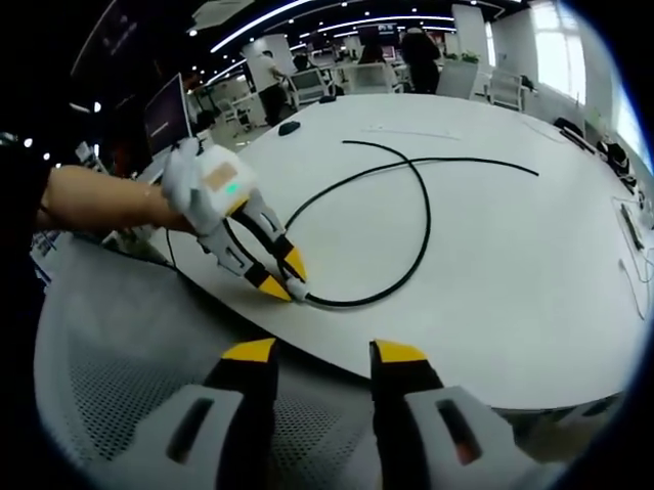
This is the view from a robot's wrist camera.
which of point x=189, y=300 and point x=402, y=271 does the camera see from farther away
A) point x=189, y=300
B) point x=402, y=271
A) point x=189, y=300
If I'm looking through this camera, how far away is point x=301, y=251?
A) 1153 millimetres
B) 744 millimetres
C) 310 millimetres
D) 480 millimetres
C) 310 millimetres
Which lies at the greater depth: point x=352, y=319 or point x=274, y=172?
A) point x=274, y=172
B) point x=352, y=319
A) point x=274, y=172
Please report the distance between the lens and point x=183, y=145.
A) 202 millimetres
B) 131 millimetres
B) 131 millimetres
Please report the distance between the lens and point x=490, y=356.
A) 86 millimetres
B) 265 millimetres
C) 151 millimetres
D) 466 millimetres
C) 151 millimetres
I'd like to know the distance between point x=402, y=271 and point x=490, y=356.
A) 148 millimetres
B) 303 millimetres
C) 434 millimetres
D) 212 millimetres
A) 148 millimetres
